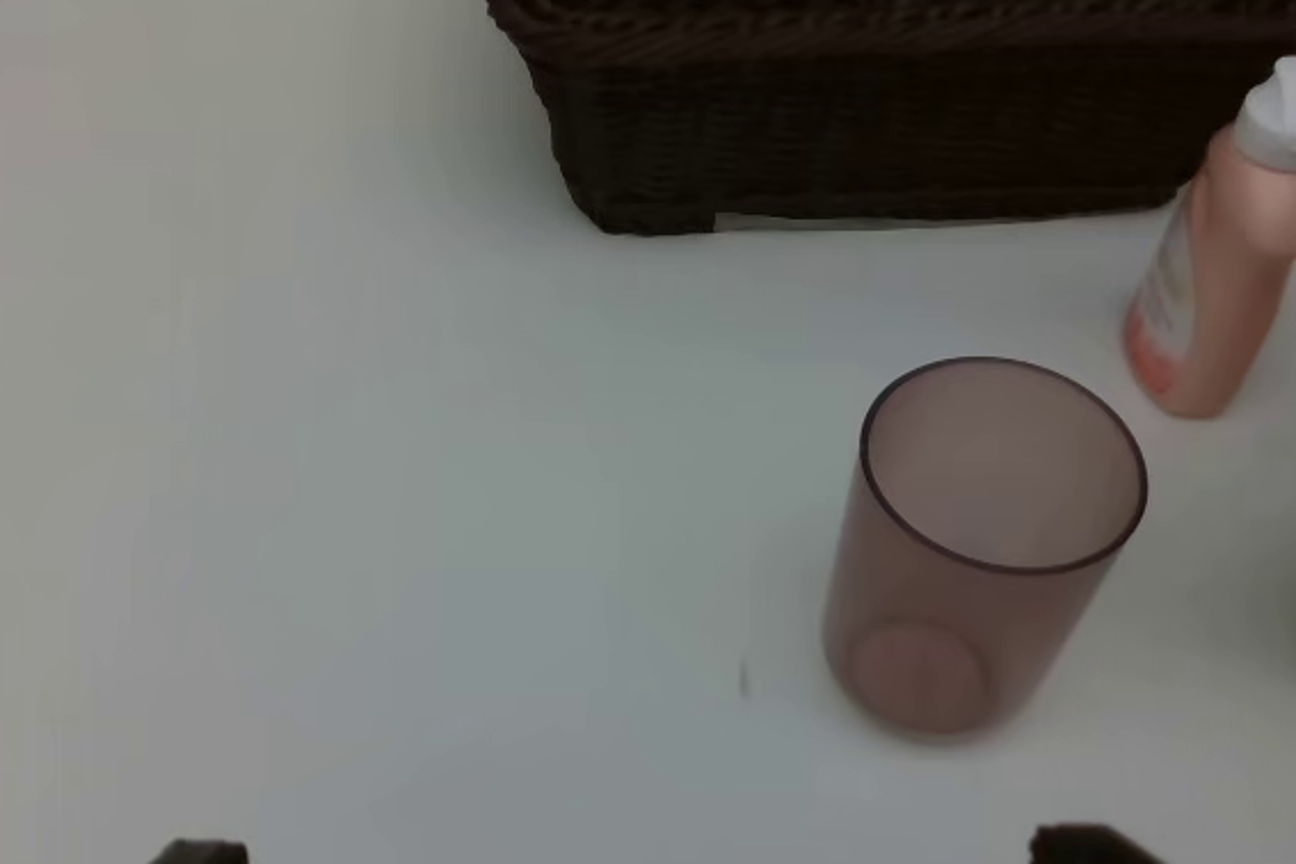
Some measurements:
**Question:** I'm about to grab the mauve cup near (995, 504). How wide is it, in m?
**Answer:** Somewhere near 0.065 m.

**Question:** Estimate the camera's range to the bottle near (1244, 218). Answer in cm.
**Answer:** Depth: 41.9 cm.

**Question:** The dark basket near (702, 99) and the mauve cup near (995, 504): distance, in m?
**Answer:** Roughly 0.180 m.

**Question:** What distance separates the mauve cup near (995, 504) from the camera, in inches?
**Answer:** Roughly 14.8 in.

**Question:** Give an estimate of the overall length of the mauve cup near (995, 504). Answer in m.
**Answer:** It measures roughly 0.105 m.

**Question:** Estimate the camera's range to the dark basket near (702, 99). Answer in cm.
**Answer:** I'd say 46.7 cm.

